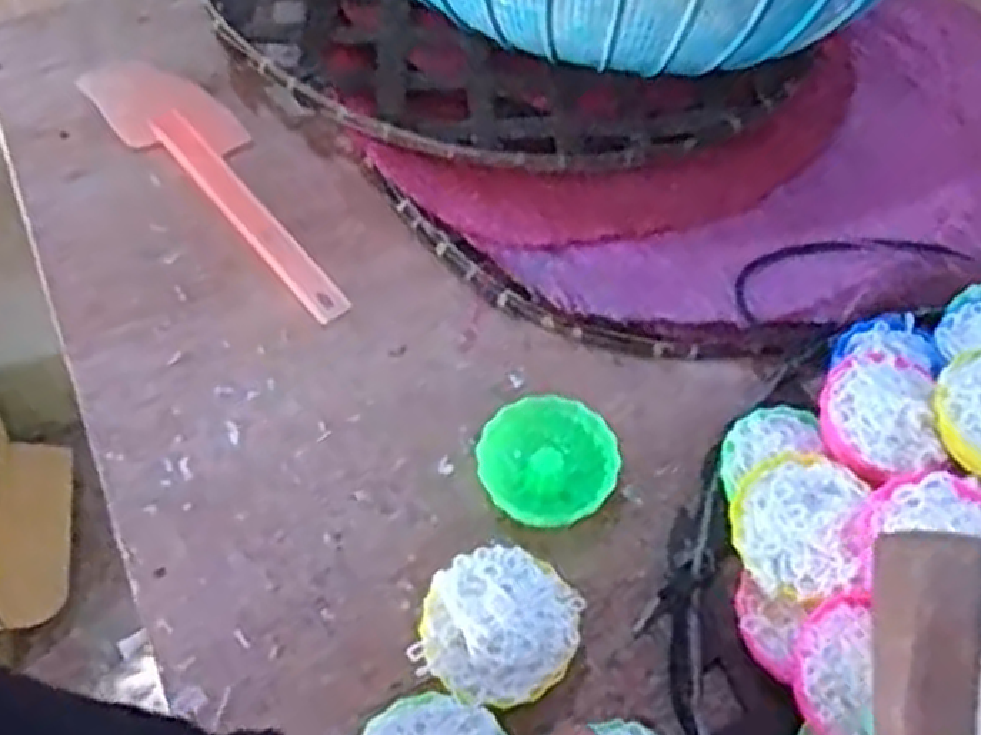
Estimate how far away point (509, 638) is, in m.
0.413
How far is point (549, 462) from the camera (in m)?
0.474
